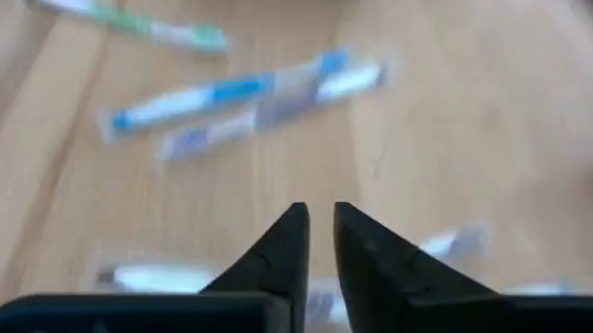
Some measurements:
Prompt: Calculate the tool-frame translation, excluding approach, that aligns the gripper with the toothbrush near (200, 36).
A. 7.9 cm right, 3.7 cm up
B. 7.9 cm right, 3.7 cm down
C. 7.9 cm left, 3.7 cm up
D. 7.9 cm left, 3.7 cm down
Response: C

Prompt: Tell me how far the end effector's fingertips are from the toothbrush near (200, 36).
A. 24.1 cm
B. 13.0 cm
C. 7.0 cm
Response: A

